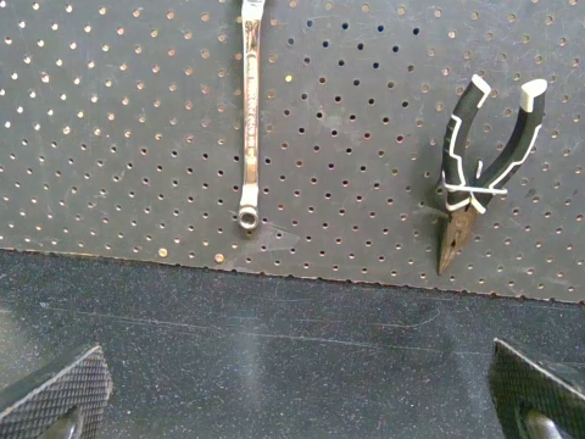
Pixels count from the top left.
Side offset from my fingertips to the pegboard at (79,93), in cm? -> left 18.5 centimetres
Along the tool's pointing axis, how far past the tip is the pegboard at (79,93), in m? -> about 0.247 metres
